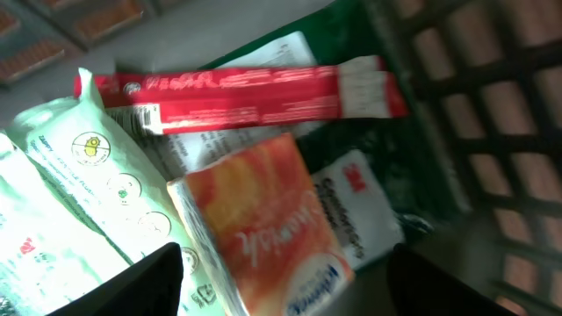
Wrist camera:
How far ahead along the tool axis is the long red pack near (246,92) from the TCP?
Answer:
5.9 cm
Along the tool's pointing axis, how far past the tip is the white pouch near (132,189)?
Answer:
2.3 cm
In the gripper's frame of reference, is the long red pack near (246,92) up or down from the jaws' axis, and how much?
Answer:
up by 4.2 cm
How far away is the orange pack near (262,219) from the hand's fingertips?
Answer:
1.6 cm
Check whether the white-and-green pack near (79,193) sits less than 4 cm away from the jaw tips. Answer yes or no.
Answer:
no
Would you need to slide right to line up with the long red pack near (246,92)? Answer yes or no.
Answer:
no
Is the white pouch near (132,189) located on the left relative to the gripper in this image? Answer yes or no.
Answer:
yes
